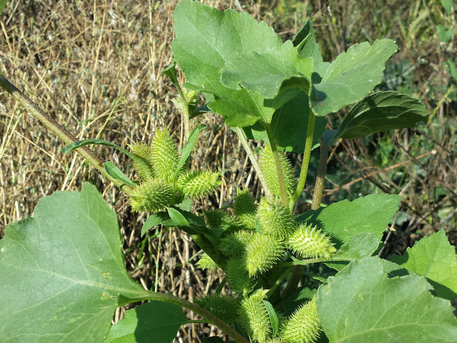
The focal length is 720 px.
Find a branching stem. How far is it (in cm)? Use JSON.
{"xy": [305, 160], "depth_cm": 35.4}
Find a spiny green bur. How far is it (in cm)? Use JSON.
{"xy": [163, 156], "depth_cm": 36.7}
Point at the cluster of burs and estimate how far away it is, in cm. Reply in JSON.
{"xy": [242, 250], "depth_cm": 35.7}
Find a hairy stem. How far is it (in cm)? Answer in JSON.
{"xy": [54, 126], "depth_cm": 36.4}
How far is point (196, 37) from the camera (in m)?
0.375
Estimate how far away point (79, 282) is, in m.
0.312
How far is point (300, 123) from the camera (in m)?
0.383
